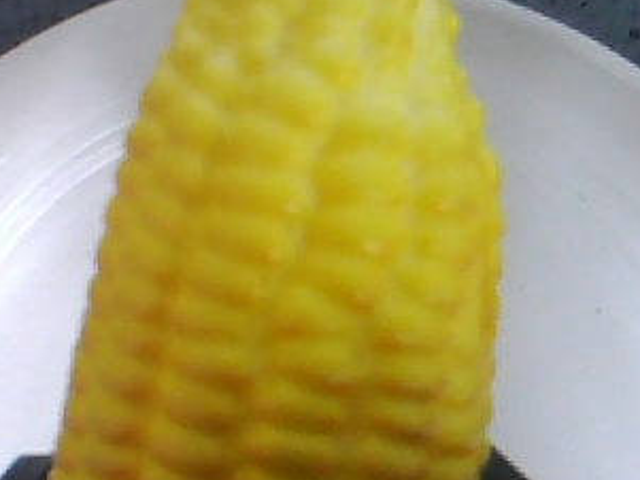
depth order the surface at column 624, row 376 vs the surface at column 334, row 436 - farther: surface at column 624, row 376
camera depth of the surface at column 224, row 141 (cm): 8.9
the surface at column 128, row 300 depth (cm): 9.2
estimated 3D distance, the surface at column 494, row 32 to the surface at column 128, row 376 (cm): 10.7
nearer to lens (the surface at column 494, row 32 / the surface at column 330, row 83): surface at column 330, row 83
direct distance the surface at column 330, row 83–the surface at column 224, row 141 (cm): 1.0
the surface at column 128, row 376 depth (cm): 9.1
